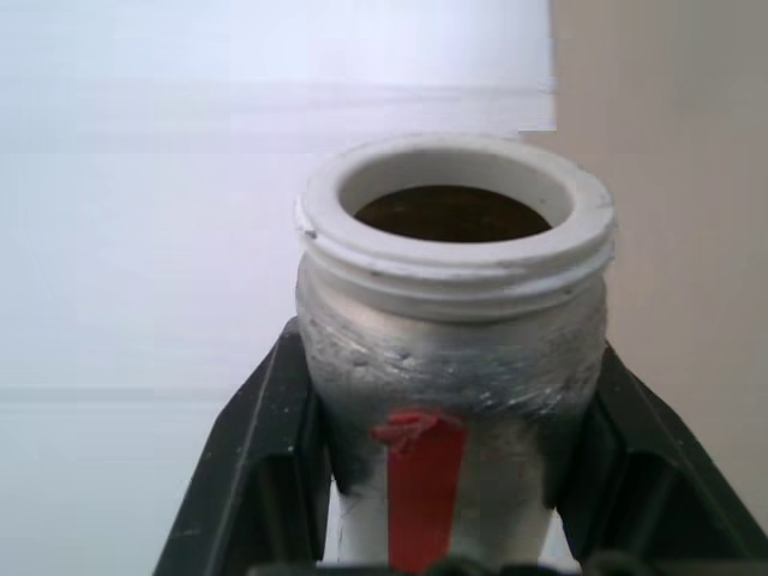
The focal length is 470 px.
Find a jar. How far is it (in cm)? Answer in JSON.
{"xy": [473, 407], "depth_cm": 5.6}
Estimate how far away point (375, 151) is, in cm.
6.5
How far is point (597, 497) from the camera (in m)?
0.065
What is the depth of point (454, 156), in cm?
6.6
